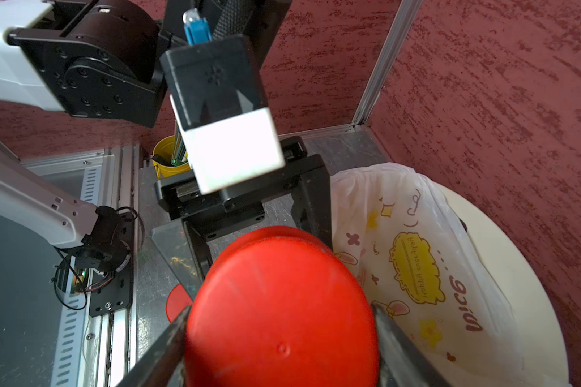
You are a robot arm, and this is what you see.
In photo terms, if a rope tied to the printed white bag at <401, 240> is pulled rightwards, does the printed white bag at <401, 240> move away from the centre or toward the centre?
Answer: away from the centre
With pixel x increasing to the right, is the printed white bag at <401, 240>'s x-coordinate minus the image centre's x negative or positive?
Answer: positive
